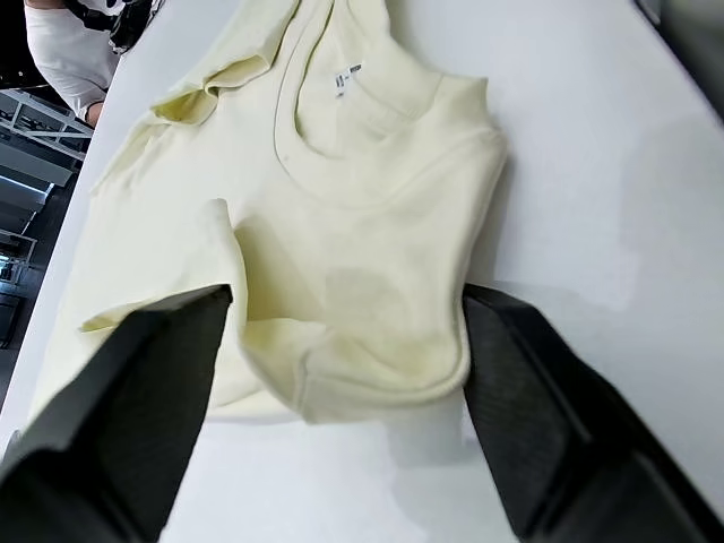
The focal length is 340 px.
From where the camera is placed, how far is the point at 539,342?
0.203 ft

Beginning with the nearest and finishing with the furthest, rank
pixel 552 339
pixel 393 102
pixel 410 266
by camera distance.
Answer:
1. pixel 552 339
2. pixel 410 266
3. pixel 393 102

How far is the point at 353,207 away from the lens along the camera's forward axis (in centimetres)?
12.5

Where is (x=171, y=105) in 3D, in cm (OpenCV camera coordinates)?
(-16.8, -16.1, 30.5)

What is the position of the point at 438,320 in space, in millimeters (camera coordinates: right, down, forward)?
(18, 8, 81)

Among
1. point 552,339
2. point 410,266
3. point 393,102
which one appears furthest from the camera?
point 393,102

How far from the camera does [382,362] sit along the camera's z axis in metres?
0.086

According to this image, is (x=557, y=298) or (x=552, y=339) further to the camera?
(x=557, y=298)

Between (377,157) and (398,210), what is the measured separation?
0.105 feet

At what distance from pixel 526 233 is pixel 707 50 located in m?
0.070

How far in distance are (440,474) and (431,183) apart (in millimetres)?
86

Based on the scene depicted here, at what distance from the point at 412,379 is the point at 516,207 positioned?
6.7cm

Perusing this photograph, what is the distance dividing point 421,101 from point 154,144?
12.49 inches

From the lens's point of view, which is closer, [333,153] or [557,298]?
[557,298]

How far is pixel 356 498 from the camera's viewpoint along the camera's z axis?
0.115 m

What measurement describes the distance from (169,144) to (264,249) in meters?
0.236

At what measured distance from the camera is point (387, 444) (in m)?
0.115

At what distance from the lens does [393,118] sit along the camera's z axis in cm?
13.3

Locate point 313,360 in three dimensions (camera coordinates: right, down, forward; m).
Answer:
(-0.012, 0.018, 0.085)

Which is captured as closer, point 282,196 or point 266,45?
point 282,196

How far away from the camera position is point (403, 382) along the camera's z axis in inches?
3.17

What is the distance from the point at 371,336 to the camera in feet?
0.306

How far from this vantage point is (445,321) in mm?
80
